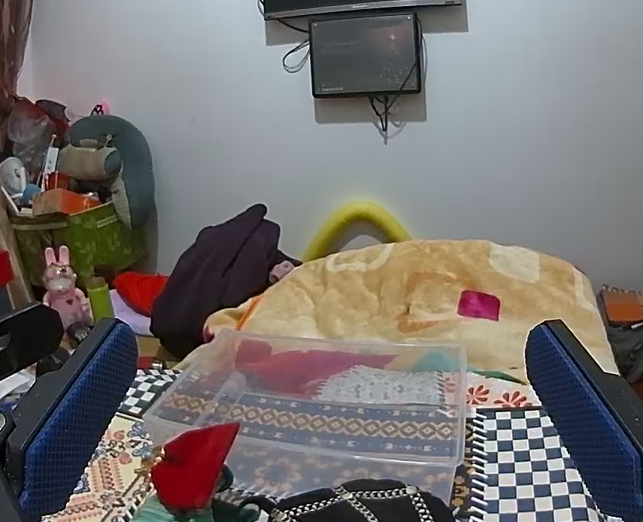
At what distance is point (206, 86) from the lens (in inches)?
68.89

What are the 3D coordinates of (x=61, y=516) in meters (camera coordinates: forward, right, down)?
(0.325, -0.230, 0.239)

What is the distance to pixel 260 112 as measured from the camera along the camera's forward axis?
173.6cm

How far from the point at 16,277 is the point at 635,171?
2.499m

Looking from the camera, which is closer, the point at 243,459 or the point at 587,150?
the point at 243,459

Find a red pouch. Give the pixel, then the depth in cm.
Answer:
[194,465], 29.8 cm

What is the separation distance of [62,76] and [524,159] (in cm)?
211.3

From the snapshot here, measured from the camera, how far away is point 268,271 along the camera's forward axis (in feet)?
3.774

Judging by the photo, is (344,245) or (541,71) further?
(344,245)

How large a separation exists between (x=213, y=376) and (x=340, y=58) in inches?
53.42

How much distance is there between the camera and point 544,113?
1485mm

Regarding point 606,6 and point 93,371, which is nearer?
point 93,371

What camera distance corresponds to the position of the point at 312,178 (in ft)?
5.839

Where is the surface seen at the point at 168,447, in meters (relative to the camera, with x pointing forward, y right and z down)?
(0.332, -0.119, 0.149)

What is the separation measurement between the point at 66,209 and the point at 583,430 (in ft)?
5.917

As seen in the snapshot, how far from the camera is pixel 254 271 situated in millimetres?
1110

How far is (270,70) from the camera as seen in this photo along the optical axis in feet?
5.486

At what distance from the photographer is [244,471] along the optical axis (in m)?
0.354

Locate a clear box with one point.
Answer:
[320, 409]

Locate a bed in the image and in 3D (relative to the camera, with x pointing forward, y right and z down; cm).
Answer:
(538, 511), at (30.6, 17.0, 20.7)
